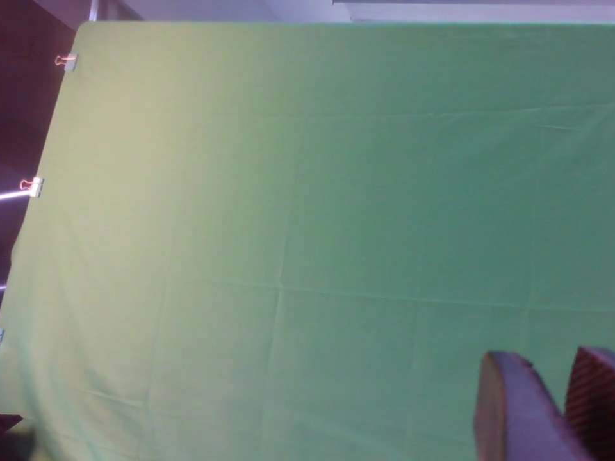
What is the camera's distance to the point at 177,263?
2.813 feet

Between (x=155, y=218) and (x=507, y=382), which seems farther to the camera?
(x=155, y=218)

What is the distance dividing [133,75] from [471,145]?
22.03 inches

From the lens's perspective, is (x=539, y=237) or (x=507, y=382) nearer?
(x=507, y=382)

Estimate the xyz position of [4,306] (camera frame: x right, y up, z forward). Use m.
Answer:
(-0.488, -0.123, 0.967)

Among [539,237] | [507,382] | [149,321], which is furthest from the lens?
[149,321]

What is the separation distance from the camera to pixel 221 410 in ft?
2.570

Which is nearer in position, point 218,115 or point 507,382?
point 507,382

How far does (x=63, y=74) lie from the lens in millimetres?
1040

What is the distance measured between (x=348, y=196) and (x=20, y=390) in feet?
1.936

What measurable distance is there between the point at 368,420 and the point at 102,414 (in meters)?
0.396

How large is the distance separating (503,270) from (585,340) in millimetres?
118

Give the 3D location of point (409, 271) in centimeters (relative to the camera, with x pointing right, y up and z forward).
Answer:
(12.9, -5.2, 73.0)

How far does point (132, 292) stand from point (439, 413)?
1.562 feet

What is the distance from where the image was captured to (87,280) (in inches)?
35.97

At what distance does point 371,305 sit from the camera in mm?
738

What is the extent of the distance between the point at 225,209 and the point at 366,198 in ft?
0.693

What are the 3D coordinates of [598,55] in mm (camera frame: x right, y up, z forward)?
(356, 215, 703)

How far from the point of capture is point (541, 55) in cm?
72.9

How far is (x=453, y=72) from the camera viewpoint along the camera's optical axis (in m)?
0.766

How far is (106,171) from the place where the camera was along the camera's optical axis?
3.094ft

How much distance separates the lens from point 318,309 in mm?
763

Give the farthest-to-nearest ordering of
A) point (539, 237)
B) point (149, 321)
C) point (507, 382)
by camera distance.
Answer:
point (149, 321)
point (539, 237)
point (507, 382)
